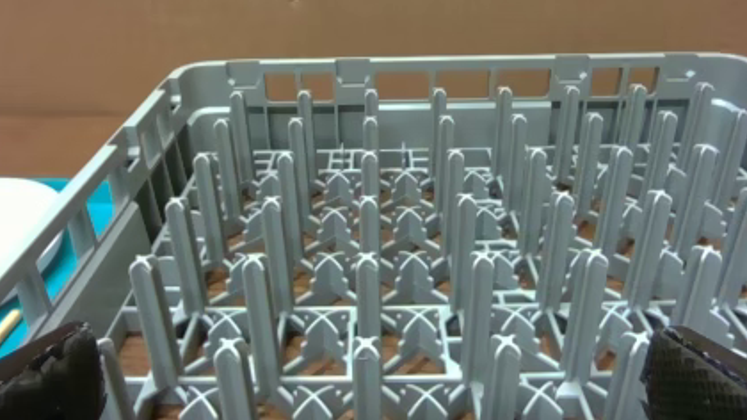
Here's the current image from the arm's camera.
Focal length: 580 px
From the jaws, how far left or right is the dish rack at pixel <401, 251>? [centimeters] 1.6 centimeters right
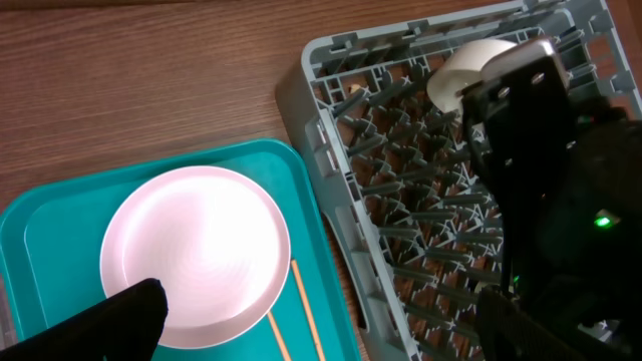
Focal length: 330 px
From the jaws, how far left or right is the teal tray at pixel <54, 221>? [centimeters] 26.1 centimeters left
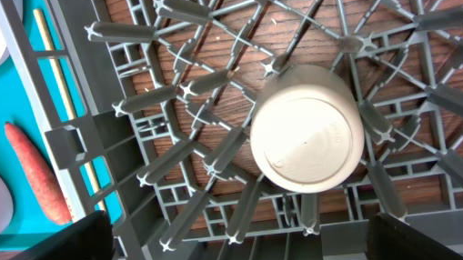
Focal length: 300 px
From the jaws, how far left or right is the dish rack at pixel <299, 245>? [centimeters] 5.2 centimeters right
